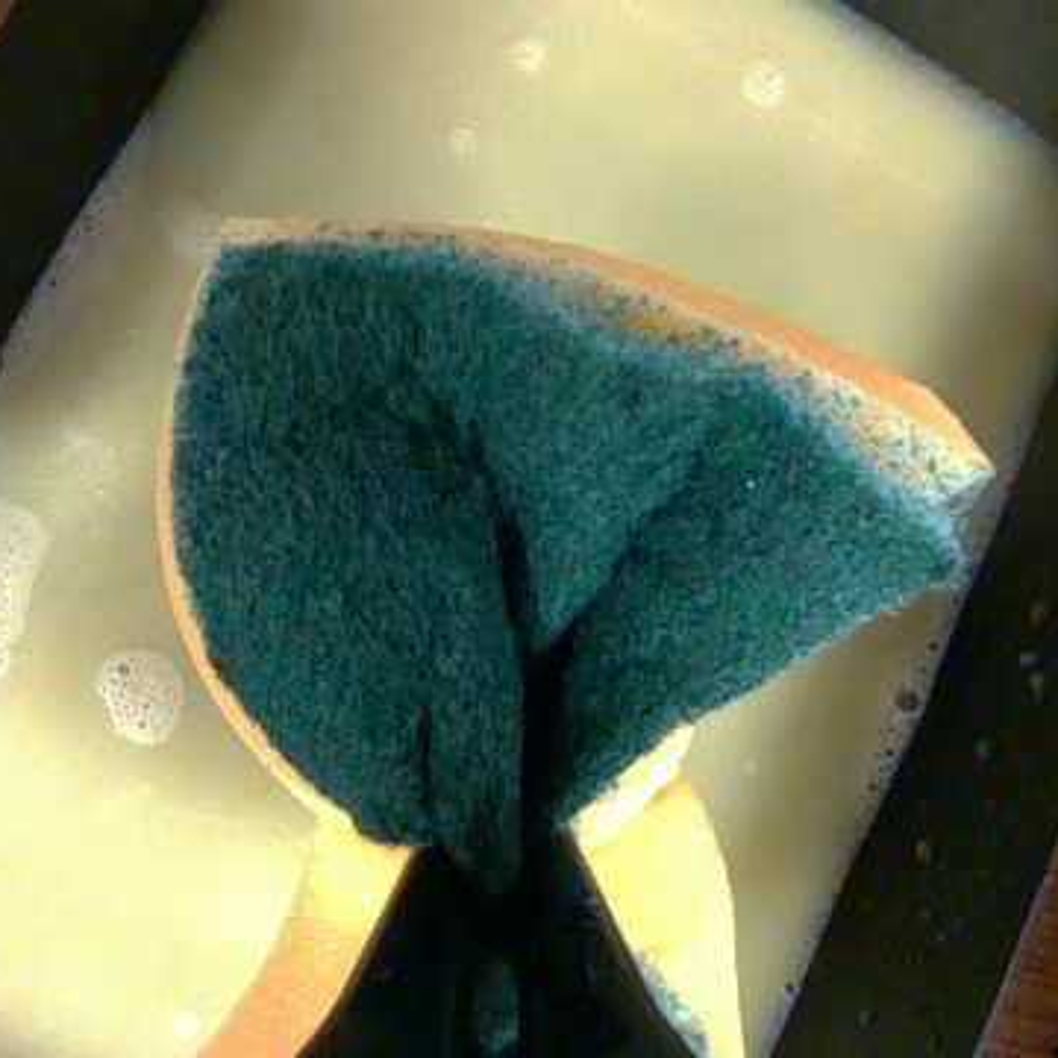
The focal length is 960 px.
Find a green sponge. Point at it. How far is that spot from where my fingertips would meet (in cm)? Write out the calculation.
Where the fingertips would meet: at (496, 869), depth ~ 9.5 cm
Green sponge: at (524, 509), depth ~ 8.6 cm
Ahead = object depth - fingertip depth = 8.6 - 9.5 = -0.9 cm
Right of the fingertips ~ 0.3 cm
Down from the fingertips ~ -3.6 cm
Straight-line distance = sqrt(ahead**2 + right**2 + down**2) = sqrt((-0.9)**2 + 0.3**2 + (-3.6)**2) = 3.7 cm
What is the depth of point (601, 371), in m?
0.085
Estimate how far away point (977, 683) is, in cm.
17.3
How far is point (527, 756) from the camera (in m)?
0.086
